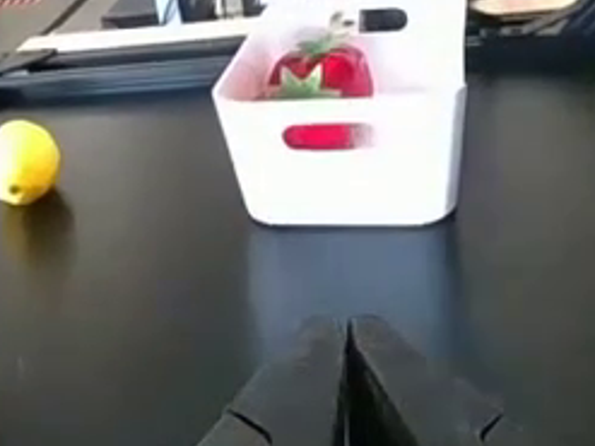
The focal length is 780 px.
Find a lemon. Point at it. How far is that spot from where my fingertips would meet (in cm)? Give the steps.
Where the fingertips would meet: at (349, 354), depth ≈ 11.0 cm
Lemon: at (18, 155), depth ≈ 50.5 cm
Forward = object depth - fingertip depth = 50.5 - 11.0 = 39.5 cm
Right of the fingertips ≈ -17.8 cm
Down from the fingertips ≈ -6.0 cm
Total distance = √(forward² + right² + down²) = √(39.5² + (-17.8)² + (-6.0)²) = 43.7 cm
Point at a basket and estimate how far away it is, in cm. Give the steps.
Location: (381, 184)
Opposite edges: (215, 106), (463, 106)
Apparent size = 463 - 215 = 248 px
True size ≈ 13.0 cm
Distance from the camera = focal length × true size / apparent size = 780 × 13.0 / 248 = 40.9 cm
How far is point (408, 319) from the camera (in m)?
0.37
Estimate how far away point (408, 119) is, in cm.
40.0
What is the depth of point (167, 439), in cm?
32.6
